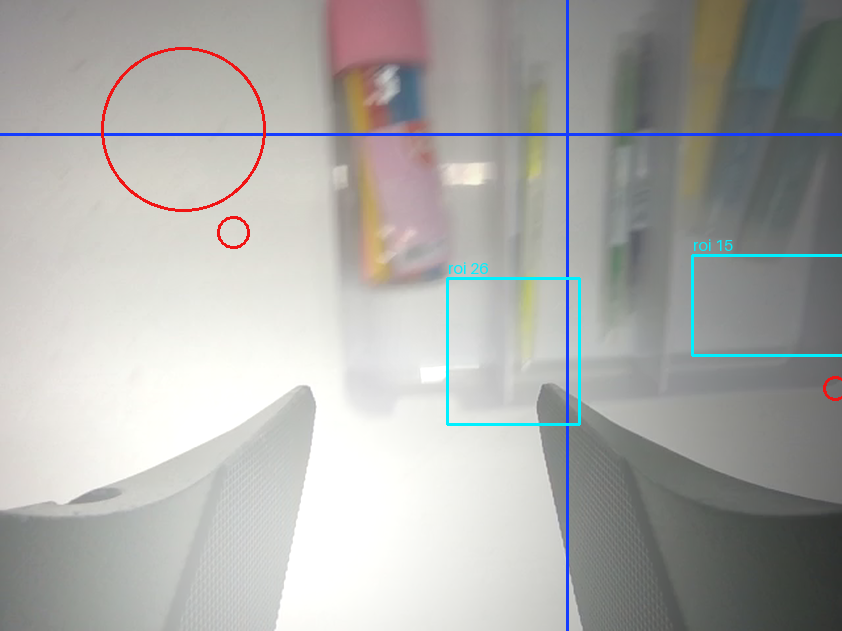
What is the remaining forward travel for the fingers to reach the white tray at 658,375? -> 0.082 metres.
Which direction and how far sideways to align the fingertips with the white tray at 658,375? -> 0.129 metres to the right.
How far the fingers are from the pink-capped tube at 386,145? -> 0.113 metres.
